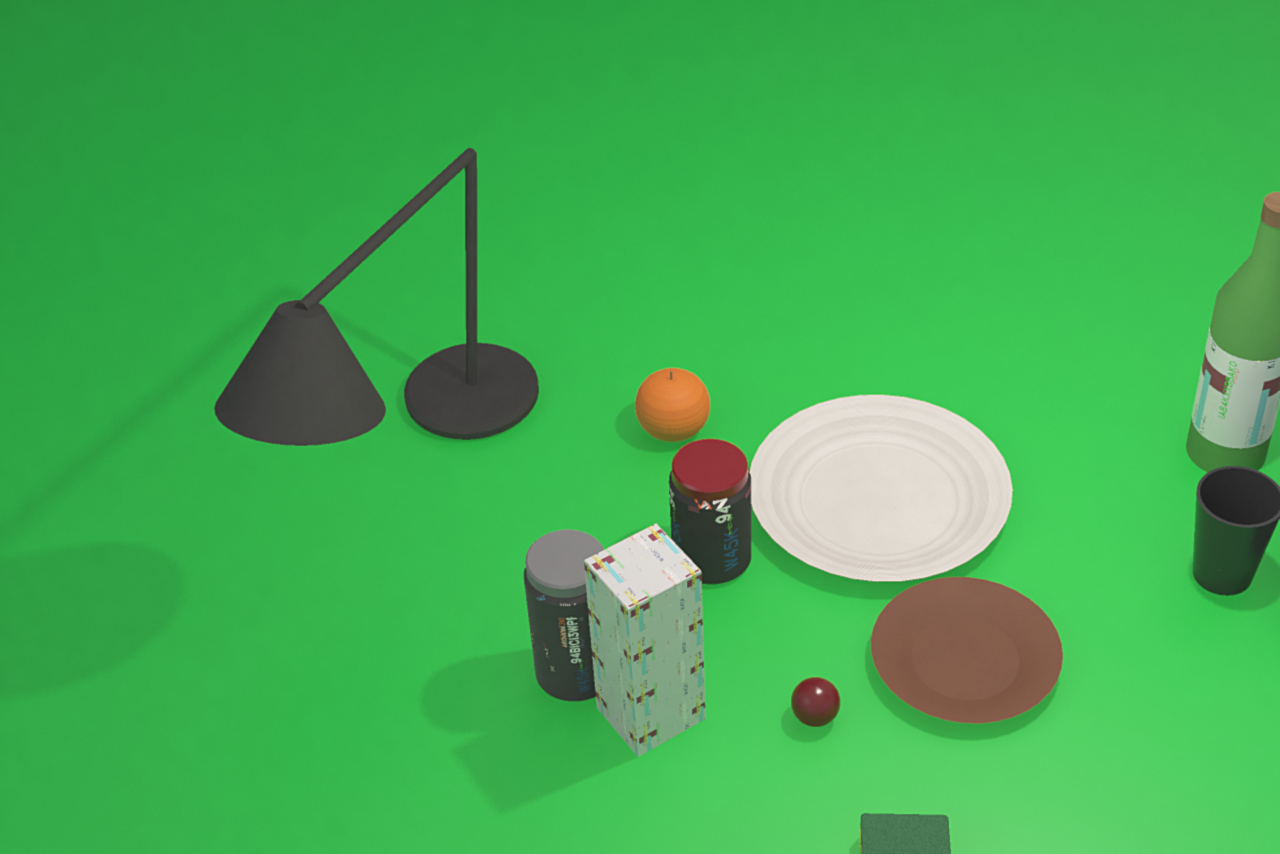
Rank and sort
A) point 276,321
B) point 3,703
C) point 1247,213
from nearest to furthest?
point 276,321
point 3,703
point 1247,213

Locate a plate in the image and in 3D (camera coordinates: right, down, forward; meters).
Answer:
[880, 488], at (0.231, 0.059, 1.913)

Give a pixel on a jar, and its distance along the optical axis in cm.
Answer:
(712,508), 176.1 cm

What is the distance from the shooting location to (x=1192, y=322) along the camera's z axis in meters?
2.074

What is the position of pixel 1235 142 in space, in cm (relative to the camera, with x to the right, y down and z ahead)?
(68.8, -32.8, 229.9)

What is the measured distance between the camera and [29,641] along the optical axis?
1.822m

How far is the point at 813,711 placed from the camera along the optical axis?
1.686m

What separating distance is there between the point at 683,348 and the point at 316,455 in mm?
395

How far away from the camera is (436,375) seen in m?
2.037

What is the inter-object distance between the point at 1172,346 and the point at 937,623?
463 millimetres

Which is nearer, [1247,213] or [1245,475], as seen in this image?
[1245,475]

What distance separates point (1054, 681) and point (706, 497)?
0.340 meters

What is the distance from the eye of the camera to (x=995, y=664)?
1750 millimetres

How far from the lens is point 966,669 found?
5.733 feet

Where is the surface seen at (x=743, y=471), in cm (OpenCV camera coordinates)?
(9.2, 3.9, 176.5)

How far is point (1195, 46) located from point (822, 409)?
2.705 feet

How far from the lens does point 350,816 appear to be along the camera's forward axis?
1.666 metres

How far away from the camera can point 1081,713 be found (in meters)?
1.712
